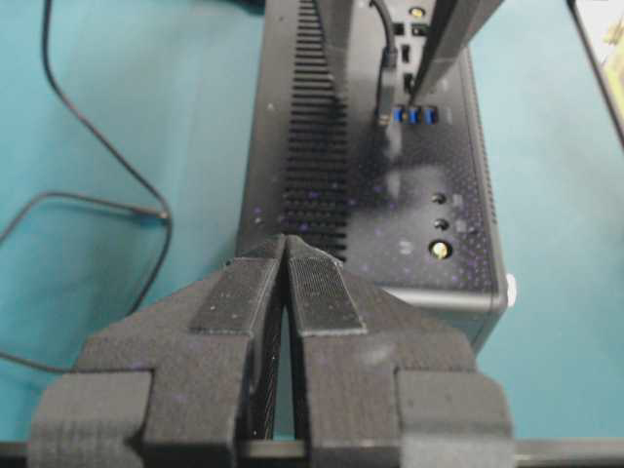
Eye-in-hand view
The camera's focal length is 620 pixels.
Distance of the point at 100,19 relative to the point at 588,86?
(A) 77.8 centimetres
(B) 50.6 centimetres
B
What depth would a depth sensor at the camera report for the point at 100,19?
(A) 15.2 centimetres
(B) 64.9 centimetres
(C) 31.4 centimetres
B
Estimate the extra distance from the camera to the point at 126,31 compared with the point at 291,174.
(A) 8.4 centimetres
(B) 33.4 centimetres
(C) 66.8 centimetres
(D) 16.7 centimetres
B
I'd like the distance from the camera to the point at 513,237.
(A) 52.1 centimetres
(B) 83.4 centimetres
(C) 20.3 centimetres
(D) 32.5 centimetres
A
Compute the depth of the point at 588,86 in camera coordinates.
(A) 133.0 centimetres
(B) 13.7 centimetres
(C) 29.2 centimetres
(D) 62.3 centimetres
D
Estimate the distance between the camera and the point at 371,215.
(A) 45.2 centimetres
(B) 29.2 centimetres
B
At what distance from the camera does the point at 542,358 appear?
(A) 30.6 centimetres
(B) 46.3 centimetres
B
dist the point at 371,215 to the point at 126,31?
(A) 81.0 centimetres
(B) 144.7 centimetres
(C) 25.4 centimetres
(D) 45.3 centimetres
D
